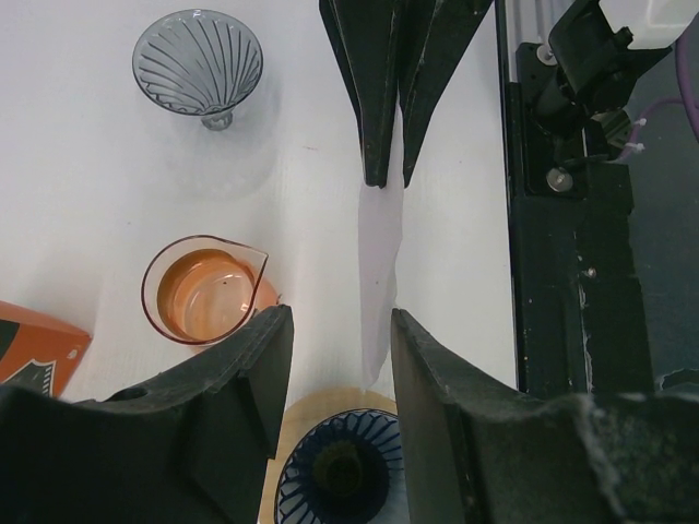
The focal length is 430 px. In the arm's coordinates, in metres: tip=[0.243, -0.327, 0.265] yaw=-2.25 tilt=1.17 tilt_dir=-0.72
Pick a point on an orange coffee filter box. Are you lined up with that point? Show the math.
Orange coffee filter box: at (42, 348)
Going straight down, the gripper lands at: (323, 359)
Offset right in the picture ≈ -0.211 m
Offset up in the picture ≈ -0.001 m
Picture right, in the arm's axes = (cos(yaw), sin(yaw)) = (cos(-2.25), sin(-2.25)) = (-0.628, -0.778)
Picture up, in the arm's axes = (-sin(yaw), cos(yaw)) = (0.778, -0.628)
Move = offset right × picture right + offset up × picture up = -0.211 × (-0.628, -0.778) + (-0.001) × (0.778, -0.628) = (0.132, 0.165) m
Goal = tip + move = (0.243, -0.327) + (0.132, 0.165) = (0.375, -0.162) m
Distance to move = √(0.132² + 0.165²) = 0.211 m
Lined up (within 0.02 m)? 0.211 ≥ 0.02, so no
